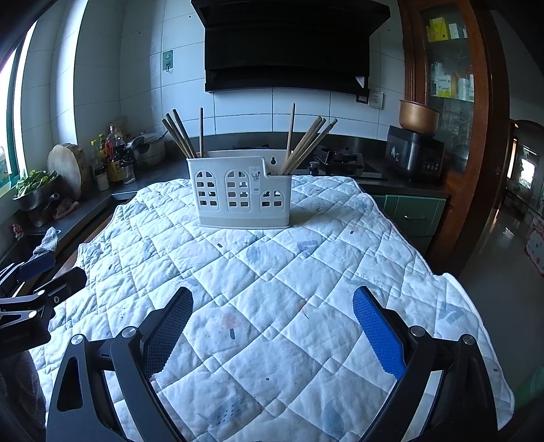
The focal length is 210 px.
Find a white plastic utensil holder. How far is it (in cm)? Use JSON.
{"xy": [238, 190], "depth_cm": 37.5}
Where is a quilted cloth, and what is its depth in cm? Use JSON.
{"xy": [272, 356], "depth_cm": 19.8}
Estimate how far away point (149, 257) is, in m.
0.337
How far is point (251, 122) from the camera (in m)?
1.082
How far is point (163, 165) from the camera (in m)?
1.003
